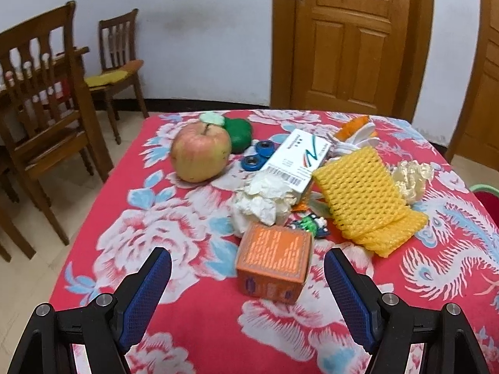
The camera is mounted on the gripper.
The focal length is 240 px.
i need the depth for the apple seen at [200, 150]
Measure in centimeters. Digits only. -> 25.1
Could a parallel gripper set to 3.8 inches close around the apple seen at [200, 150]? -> yes
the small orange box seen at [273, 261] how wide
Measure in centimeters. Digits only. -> 5.0
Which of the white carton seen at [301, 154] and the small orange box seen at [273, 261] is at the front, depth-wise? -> small orange box
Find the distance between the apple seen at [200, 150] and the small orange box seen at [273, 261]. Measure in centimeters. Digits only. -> 14.7
